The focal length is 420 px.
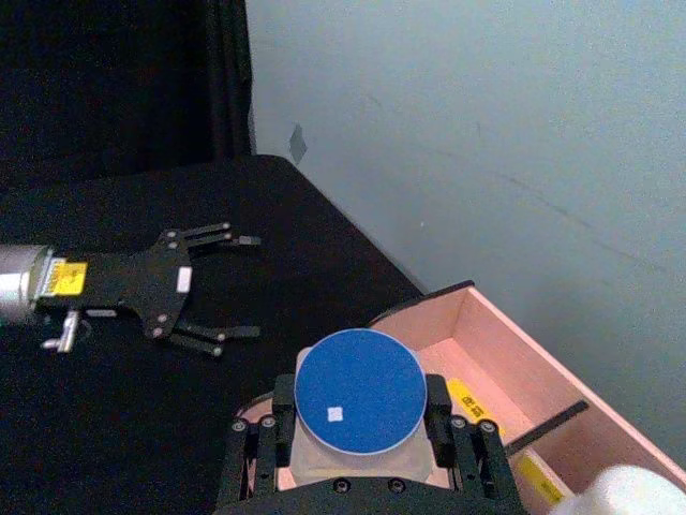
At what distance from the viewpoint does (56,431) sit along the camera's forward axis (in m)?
0.346

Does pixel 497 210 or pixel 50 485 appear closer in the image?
pixel 50 485

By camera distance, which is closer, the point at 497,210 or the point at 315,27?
the point at 497,210

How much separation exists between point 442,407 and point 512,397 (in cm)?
18.5

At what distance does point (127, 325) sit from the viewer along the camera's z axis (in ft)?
1.452

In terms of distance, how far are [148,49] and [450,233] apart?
621 mm

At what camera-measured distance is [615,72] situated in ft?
0.897

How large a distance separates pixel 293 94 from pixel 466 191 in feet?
1.338

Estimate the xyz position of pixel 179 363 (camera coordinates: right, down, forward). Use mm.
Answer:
(-156, 103, 409)

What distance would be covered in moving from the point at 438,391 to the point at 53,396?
372mm

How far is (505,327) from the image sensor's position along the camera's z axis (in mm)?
290

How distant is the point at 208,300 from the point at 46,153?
0.466 meters

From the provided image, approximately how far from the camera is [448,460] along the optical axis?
136 mm

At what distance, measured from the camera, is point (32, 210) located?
610mm

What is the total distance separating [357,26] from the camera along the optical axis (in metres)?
0.500

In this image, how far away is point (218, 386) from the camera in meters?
0.392

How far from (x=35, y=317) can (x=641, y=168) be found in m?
0.418

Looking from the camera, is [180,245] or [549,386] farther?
[180,245]

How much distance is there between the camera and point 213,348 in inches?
11.36

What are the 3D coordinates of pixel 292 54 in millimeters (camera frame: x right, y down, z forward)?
(-76, -324, 668)

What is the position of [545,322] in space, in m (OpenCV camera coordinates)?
(0.185, 0.058, 0.378)

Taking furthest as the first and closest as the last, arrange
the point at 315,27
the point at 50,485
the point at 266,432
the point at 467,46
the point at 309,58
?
the point at 309,58
the point at 315,27
the point at 467,46
the point at 50,485
the point at 266,432

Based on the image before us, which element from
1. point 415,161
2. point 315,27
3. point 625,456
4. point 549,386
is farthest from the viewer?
point 315,27
